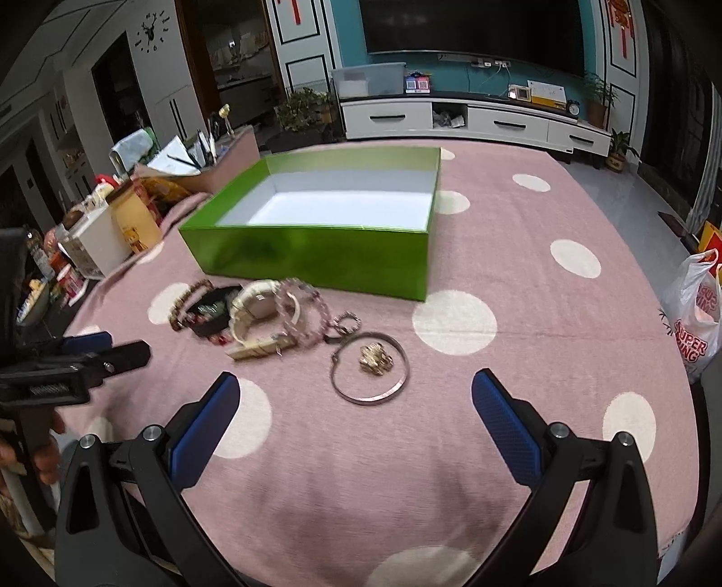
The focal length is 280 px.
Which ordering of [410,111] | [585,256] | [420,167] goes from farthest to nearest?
[410,111] → [420,167] → [585,256]

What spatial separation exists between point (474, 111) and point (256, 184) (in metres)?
1.704

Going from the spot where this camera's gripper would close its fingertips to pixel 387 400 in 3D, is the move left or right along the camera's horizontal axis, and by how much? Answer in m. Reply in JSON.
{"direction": "right", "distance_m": 0.021}

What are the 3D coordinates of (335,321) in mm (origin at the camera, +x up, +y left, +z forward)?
(-24, 18, 238)

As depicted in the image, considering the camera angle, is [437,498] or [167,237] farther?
[167,237]

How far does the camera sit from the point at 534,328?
20.3 centimetres

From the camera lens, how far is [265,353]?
0.724 feet

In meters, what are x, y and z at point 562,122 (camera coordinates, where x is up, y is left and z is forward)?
(1.177, -1.411, 1.237)

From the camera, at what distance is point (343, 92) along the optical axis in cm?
150.2

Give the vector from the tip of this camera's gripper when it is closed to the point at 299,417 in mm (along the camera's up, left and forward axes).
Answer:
(-53, 43, 55)

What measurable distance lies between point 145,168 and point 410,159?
1.615 feet

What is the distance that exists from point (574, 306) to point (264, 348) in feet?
0.945

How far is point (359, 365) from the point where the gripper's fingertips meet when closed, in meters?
0.081

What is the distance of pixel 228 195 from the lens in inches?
13.32

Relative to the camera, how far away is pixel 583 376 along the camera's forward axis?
0.531ft

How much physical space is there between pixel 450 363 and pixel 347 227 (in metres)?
0.128

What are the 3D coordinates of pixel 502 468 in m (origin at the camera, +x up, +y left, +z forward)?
(-0.113, -0.095, 0.136)

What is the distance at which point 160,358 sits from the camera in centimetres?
23.5

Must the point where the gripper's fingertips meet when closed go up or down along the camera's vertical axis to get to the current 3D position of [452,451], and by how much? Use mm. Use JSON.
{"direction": "down", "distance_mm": 66}

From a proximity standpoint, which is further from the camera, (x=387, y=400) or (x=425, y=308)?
(x=425, y=308)

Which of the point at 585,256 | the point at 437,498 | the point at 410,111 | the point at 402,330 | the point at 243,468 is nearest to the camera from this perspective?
the point at 437,498

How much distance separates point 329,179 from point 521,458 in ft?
1.353

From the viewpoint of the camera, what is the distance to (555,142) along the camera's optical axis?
1.359 metres

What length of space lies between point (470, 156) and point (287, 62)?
2.022m

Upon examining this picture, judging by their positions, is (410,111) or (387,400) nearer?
(387,400)

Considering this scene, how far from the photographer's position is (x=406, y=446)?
0.525 ft

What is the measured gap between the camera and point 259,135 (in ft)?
9.579
